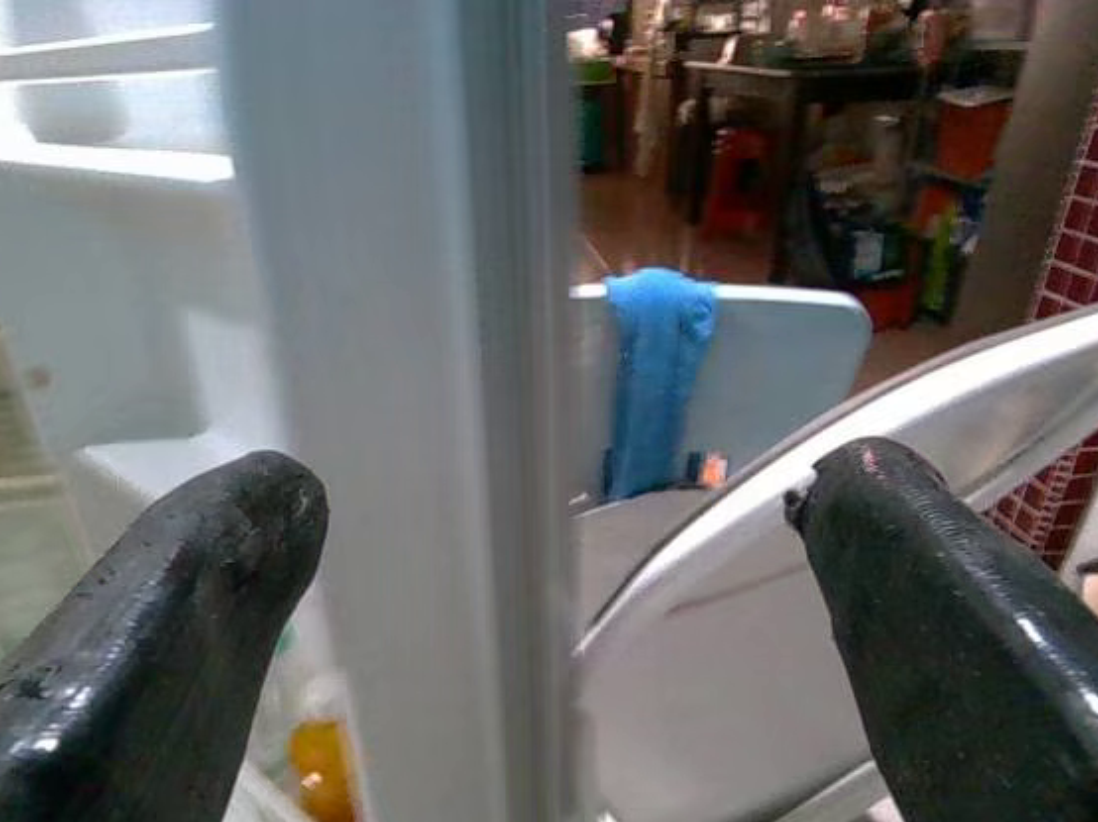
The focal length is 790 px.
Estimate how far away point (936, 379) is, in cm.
28.6
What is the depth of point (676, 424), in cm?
85.6
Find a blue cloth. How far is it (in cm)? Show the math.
Position in the image: (666, 311)
Opposite edges: (661, 268), (661, 486)
Apparent size = 486 − 268 = 218 px
Real size ≈ 24.1 cm
Distance from the camera = focal length × real size ÷ apparent size = 790 × 24.1 ÷ 218 = 87.3 cm
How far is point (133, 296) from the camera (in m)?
0.559
